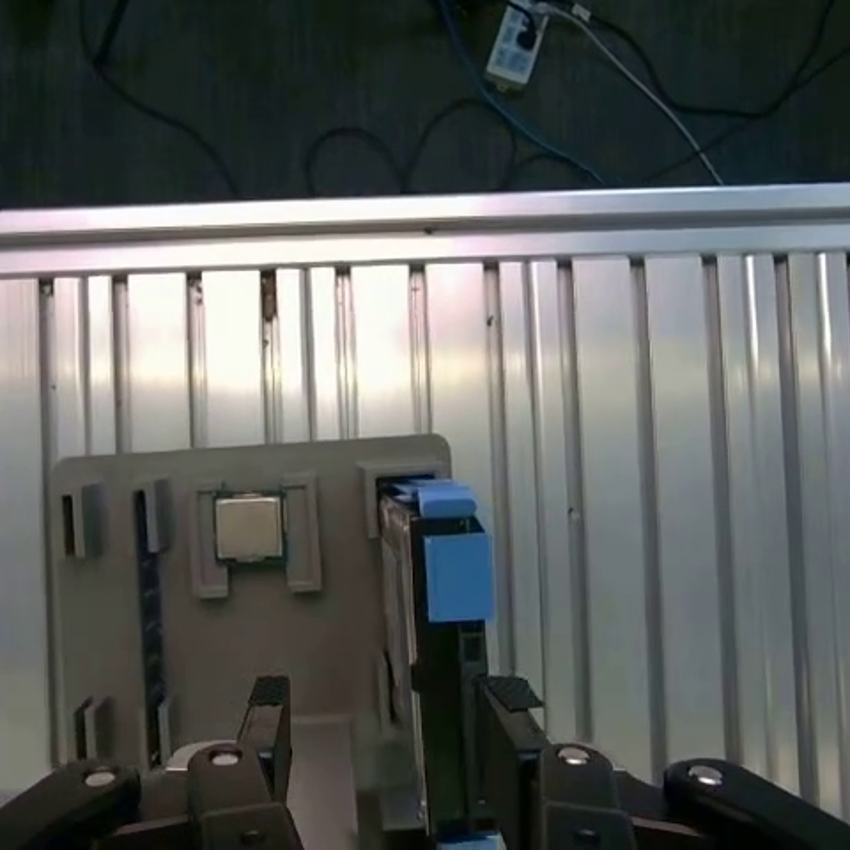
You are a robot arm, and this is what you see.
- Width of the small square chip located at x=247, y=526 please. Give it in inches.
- Around 1.3in
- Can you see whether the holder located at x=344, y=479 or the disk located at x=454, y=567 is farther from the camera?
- The holder
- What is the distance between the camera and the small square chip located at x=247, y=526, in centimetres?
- Around 35.1cm
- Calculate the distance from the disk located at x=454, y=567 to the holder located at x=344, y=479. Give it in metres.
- Around 0.156m
